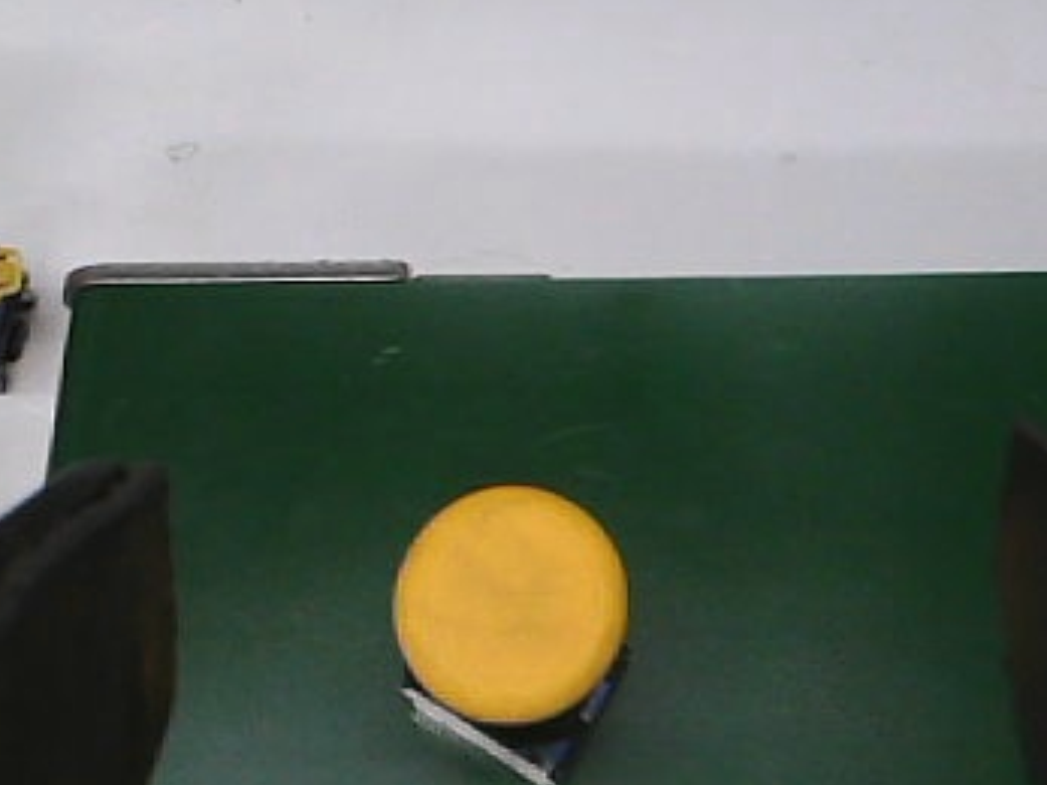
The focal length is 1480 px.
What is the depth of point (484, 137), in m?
0.441
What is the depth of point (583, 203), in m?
0.432
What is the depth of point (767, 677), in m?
0.306
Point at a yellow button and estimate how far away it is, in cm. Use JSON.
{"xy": [508, 602], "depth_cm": 24.8}
